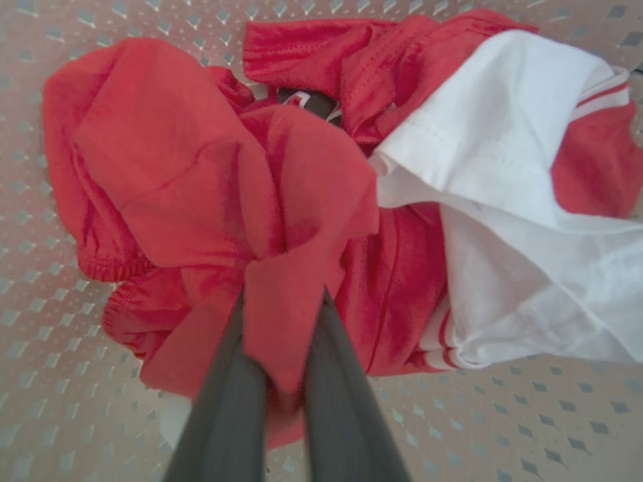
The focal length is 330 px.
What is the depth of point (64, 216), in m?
0.139
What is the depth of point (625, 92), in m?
0.125
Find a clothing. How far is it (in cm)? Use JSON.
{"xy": [562, 275], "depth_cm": 9.3}
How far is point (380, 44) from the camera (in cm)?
11.8
